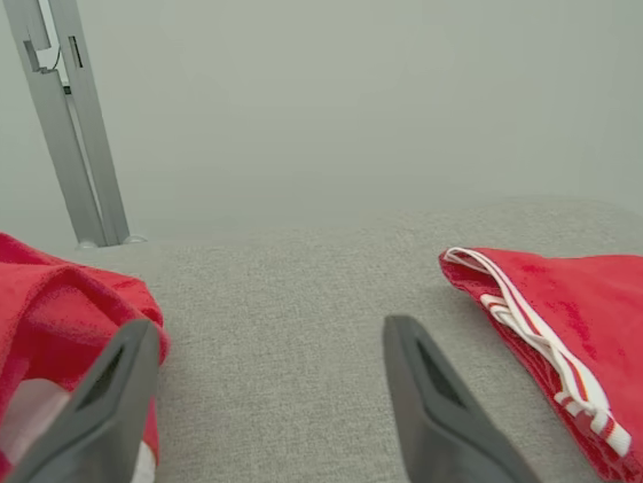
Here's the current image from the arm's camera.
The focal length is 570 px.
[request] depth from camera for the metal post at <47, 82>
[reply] 66.7 cm.
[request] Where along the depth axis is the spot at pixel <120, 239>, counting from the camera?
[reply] 77.0 cm.
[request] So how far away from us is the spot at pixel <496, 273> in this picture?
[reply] 32.9 cm.
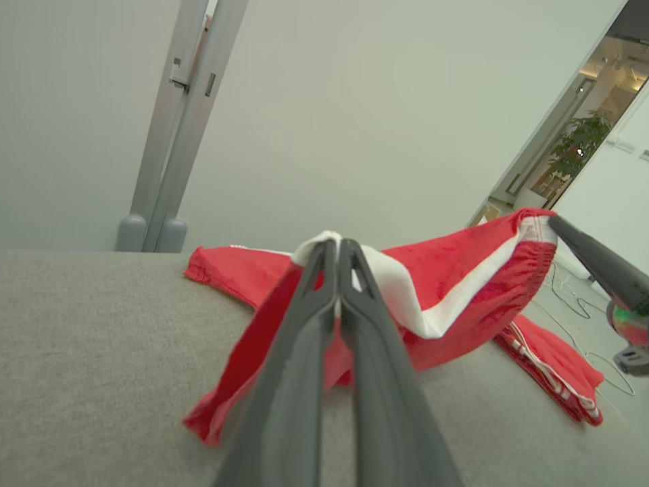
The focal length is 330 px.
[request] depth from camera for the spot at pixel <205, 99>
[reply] 50.4 cm.
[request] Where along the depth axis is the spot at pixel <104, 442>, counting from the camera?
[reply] 16.6 cm.
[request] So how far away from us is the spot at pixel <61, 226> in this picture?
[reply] 50.5 cm.
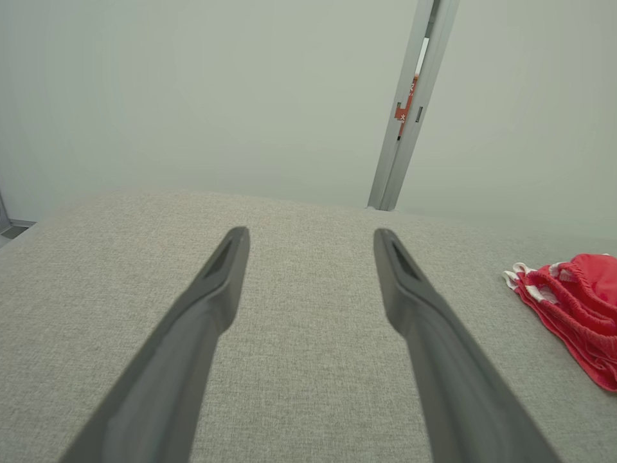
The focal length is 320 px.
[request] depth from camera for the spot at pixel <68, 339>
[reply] 22.5 cm.
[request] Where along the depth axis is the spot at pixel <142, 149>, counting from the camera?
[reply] 73.4 cm.
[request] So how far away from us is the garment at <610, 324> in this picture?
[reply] 26.3 cm.
